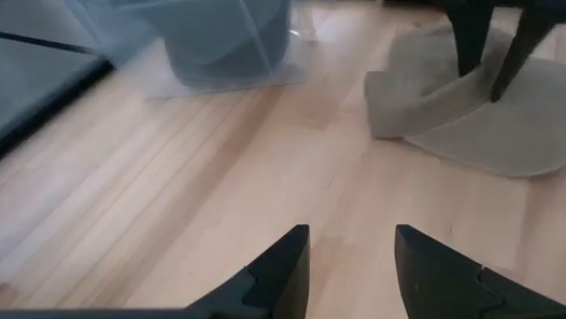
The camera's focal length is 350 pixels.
Which way and how far, on each of its three axes, should the hand travel to reach the beige hat at (501,109)?
1. right by 148 millimeters / up by 12 millimeters / forward by 215 millimeters 2. left by 148 millimeters / up by 12 millimeters / forward by 215 millimeters
1. right by 148 millimeters / up by 12 millimeters / forward by 215 millimeters
